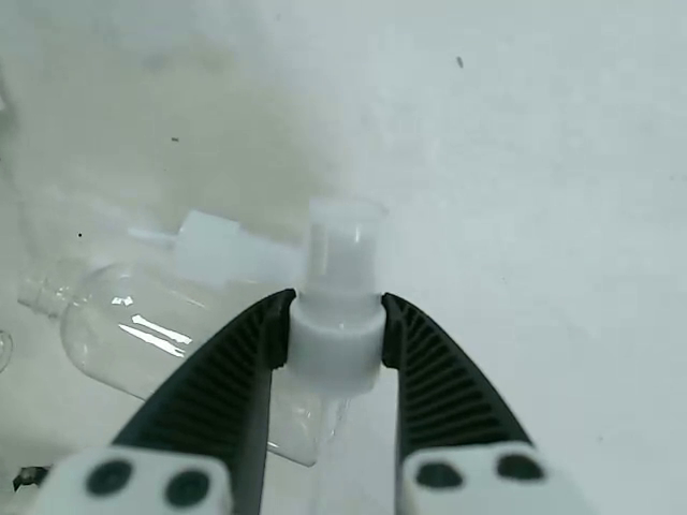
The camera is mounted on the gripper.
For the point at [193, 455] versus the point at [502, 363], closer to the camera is the point at [193, 455].
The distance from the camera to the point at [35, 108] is 0.147 meters.
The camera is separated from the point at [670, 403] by 0.180 meters.
